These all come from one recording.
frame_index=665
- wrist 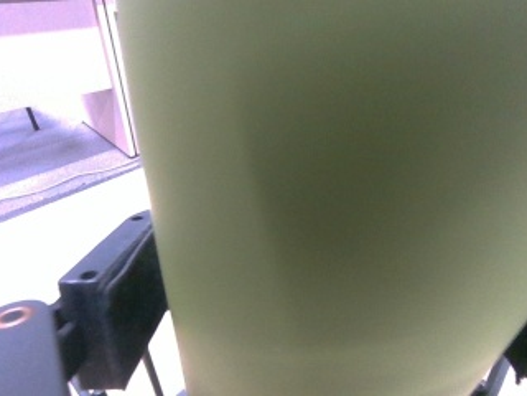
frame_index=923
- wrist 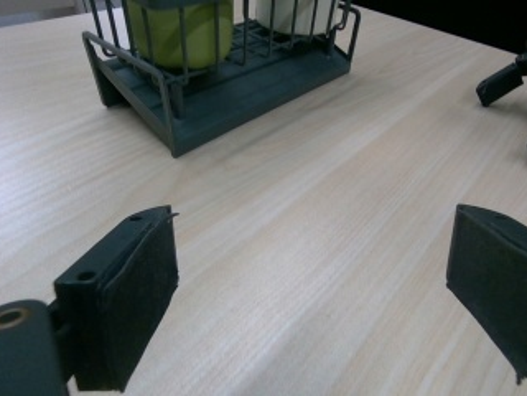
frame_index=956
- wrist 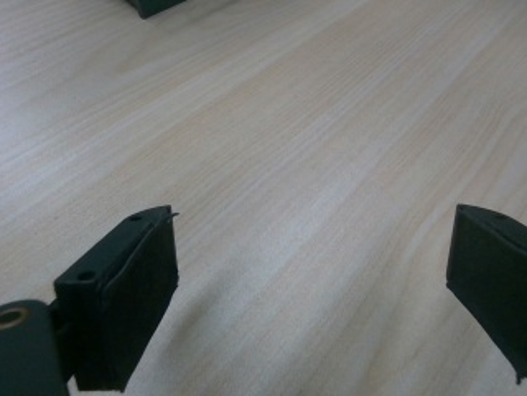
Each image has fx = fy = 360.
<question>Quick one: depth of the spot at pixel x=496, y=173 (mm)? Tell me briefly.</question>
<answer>Close to 147 millimeters.</answer>
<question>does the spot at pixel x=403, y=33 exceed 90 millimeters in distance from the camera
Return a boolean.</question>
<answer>true</answer>
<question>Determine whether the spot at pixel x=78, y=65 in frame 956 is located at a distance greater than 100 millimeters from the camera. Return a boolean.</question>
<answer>true</answer>
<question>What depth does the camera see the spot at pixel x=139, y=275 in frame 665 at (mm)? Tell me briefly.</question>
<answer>Looks like 77 millimeters.</answer>
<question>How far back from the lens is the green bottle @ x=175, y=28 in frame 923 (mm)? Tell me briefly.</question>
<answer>Maybe 225 millimeters.</answer>
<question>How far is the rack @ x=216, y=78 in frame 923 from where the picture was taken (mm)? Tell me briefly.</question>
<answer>About 294 millimeters.</answer>
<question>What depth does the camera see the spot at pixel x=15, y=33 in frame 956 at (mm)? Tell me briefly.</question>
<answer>212 millimeters.</answer>
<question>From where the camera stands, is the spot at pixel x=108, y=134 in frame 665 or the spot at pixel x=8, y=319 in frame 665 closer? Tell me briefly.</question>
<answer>It's the spot at pixel x=8, y=319 in frame 665.</answer>
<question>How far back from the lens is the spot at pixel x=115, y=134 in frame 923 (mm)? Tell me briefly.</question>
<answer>Looks like 272 millimeters.</answer>
